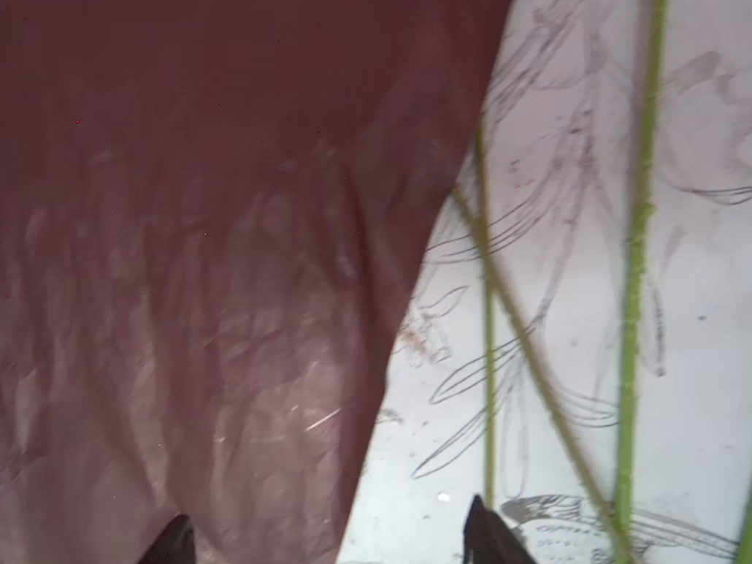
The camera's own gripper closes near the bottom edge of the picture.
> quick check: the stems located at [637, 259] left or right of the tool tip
right
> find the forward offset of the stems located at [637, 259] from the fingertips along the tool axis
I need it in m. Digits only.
0.100
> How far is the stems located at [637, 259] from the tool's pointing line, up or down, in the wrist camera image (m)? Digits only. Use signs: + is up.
0.006
